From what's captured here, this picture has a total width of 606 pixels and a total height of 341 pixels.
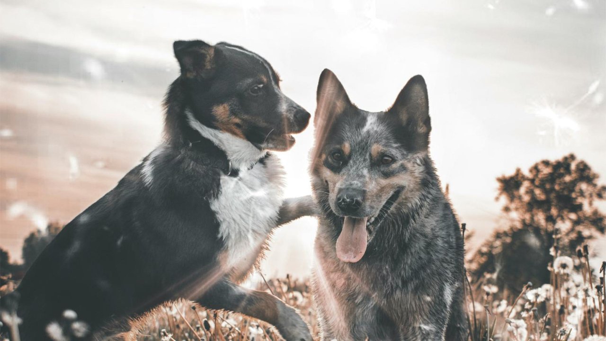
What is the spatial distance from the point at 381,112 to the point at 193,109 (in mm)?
1472

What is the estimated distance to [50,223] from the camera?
6.09 m

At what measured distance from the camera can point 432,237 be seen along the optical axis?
437 centimetres

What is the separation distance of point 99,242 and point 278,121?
1.67 meters

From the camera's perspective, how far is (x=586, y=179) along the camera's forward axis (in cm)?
1023

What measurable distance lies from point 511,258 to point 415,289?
21.7 ft

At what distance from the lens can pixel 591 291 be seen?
4617mm

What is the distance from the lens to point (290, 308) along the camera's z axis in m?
4.24

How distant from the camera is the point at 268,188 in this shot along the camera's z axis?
15.7 feet

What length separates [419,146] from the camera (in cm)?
438

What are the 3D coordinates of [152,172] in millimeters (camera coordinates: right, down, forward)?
(-1188, 17, 4660)

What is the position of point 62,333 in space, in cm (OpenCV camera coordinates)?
(-181, 122, 442)

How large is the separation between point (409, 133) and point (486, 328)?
6.36ft

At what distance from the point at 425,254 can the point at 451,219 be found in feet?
1.39

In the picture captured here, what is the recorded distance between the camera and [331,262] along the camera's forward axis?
4.36 m

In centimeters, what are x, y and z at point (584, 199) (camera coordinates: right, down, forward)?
(475, 48, 994)

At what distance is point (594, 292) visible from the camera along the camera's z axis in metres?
4.68

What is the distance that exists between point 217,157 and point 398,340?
192 cm
